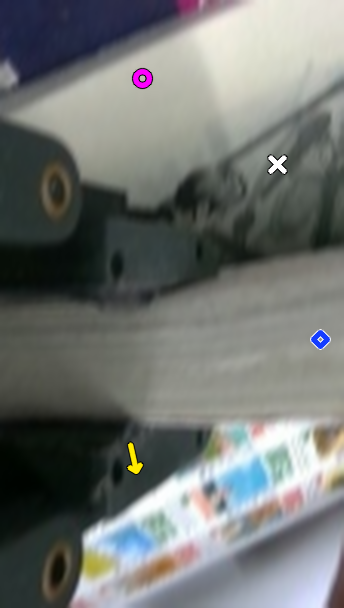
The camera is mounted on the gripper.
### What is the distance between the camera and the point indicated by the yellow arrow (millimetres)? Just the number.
87

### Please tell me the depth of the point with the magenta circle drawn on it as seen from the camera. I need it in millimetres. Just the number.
109

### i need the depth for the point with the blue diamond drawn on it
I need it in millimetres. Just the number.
90

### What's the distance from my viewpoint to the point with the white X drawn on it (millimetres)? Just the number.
117

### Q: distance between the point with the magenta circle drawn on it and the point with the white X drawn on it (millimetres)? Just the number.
28

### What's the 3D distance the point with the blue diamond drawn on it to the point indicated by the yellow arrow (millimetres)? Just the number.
30

